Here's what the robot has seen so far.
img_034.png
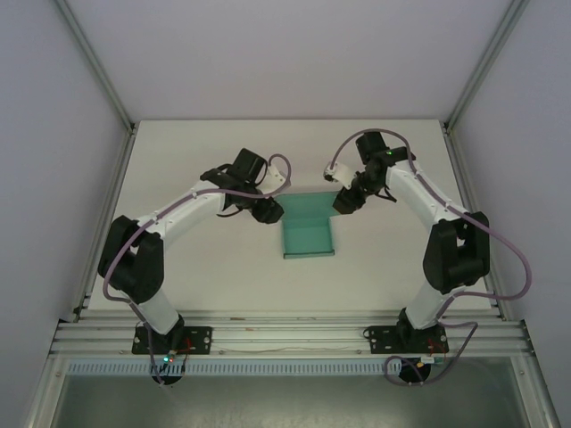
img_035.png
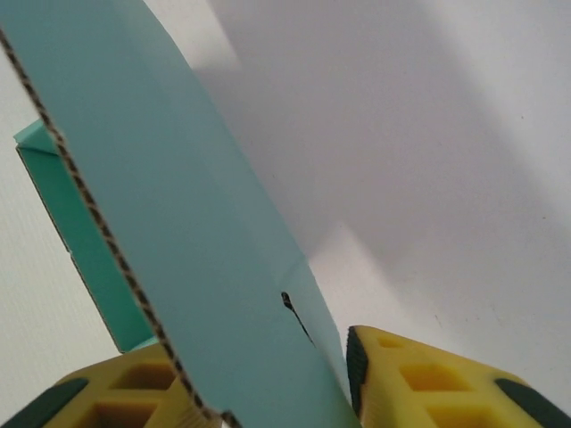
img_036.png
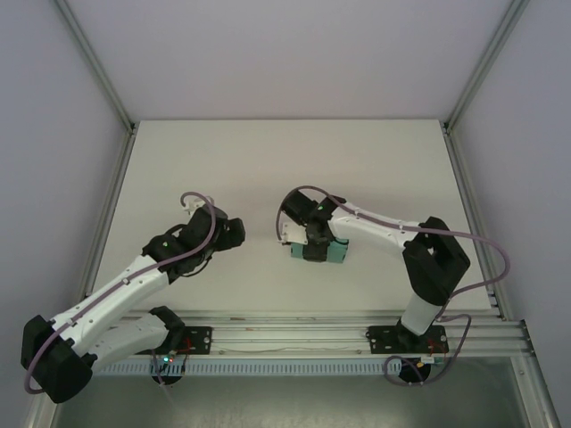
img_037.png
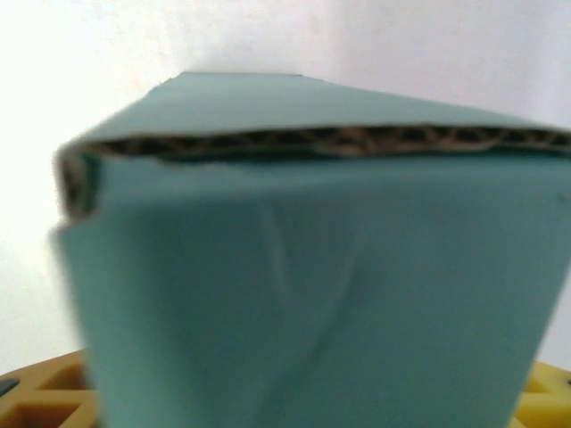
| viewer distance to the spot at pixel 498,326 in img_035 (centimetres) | 20.4 |
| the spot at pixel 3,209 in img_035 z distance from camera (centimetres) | 24.8 |
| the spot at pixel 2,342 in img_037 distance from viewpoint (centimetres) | 13.5 |
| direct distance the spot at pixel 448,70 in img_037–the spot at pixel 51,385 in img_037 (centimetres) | 14.9 |
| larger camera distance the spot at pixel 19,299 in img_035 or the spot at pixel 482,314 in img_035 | spot at pixel 19,299 in img_035 |
